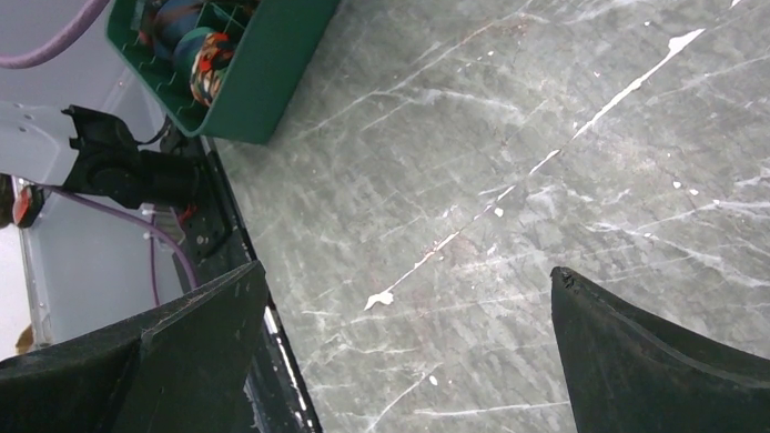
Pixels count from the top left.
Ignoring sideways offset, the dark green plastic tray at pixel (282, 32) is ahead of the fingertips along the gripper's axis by 35 cm.
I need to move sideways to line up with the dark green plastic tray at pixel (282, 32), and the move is 13 cm left.
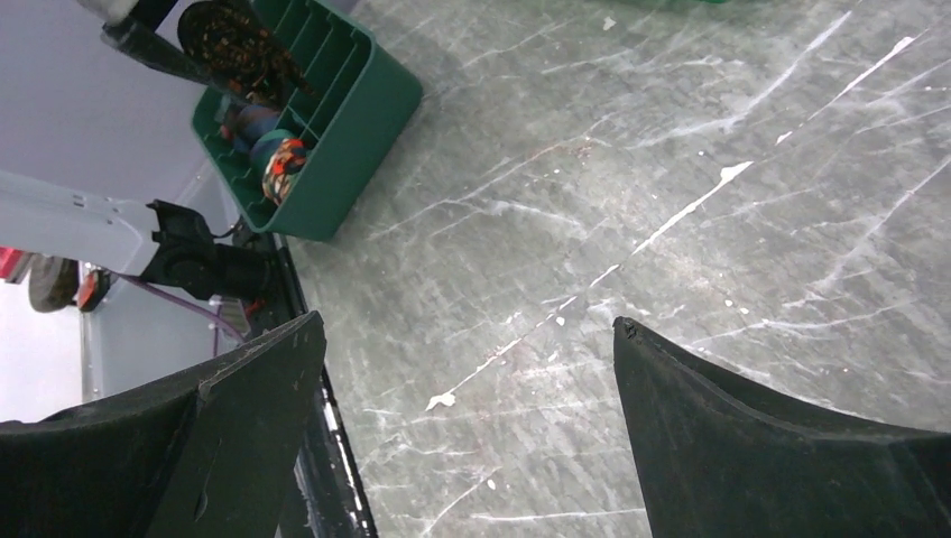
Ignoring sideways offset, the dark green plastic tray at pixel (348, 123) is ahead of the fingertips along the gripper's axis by 34 cm.
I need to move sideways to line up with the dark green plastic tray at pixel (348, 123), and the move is 13 cm left.
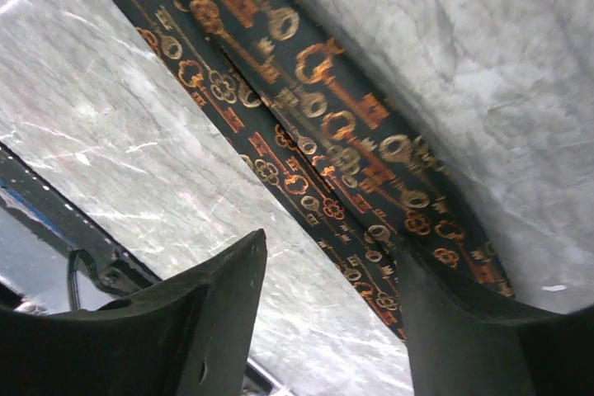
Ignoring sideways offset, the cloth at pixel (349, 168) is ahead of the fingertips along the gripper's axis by 1 cm.
